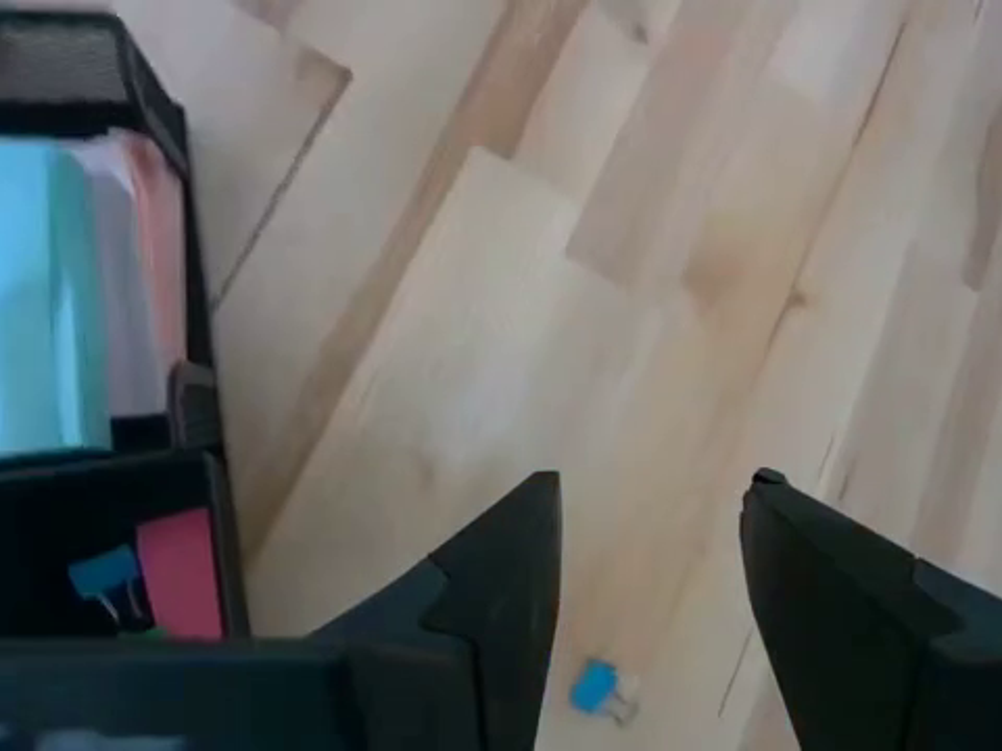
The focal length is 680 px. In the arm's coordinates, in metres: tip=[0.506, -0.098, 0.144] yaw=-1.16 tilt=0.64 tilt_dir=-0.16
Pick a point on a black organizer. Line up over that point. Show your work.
Black organizer: pixel (26, 74)
Spot straight below the gripper: (477, 501)
Gap right in the image ~ -0.125 m
Gap up in the image ~ 0.102 m
Image right, in the arm's axes = (cos(yaw), sin(yaw)) = (cos(-1.16), sin(-1.16)) = (0.399, -0.917)
Image up, in the arm's axes = (-sin(yaw), cos(yaw)) = (0.917, 0.399)
Move = gap right * image right + gap up * image up = -0.125 * (0.399, -0.917) + 0.102 * (0.917, 0.399) = (0.044, 0.155) m
New position = tip + move = (0.506, -0.098) + (0.044, 0.155) = (0.550, 0.057) m
Distance to move = sqrt(0.044**2 + 0.155**2) = 0.161 m
Lined up already (within 0.02 m)? 0.161 >= 0.02, so no
